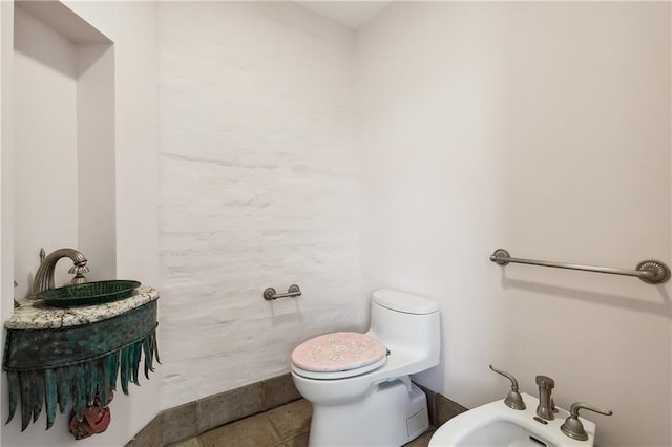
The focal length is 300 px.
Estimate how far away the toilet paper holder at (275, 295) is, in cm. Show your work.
Edge pixels: (262, 295), (300, 289)
True size: about 21.4 cm
Size in the image = sqrt((300 - 262)^2 + (295 - 289)^2) = 38 px
Depth = focal length * true size / size in the image = 300 * 21.4 / 38 = 168.9 cm
